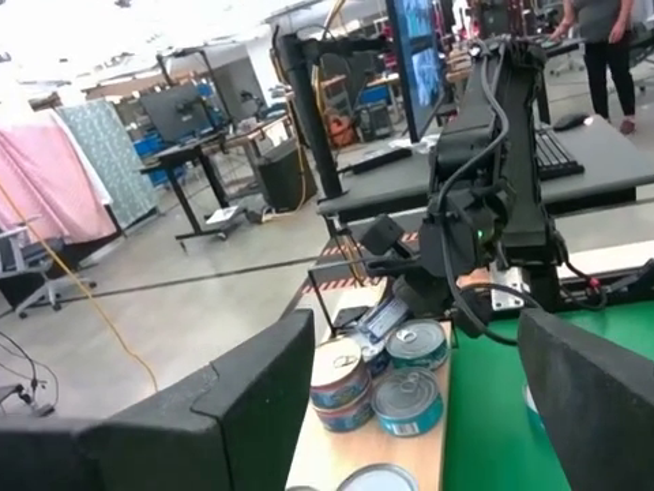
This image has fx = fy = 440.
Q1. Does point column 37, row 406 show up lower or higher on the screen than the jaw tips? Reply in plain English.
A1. In the image, point column 37, row 406 appears lower than the jaw tips.

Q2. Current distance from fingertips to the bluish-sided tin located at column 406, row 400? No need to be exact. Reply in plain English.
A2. About 45 centimeters from the bluish-sided tin located at column 406, row 400.

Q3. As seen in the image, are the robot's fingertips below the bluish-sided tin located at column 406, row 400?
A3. No.

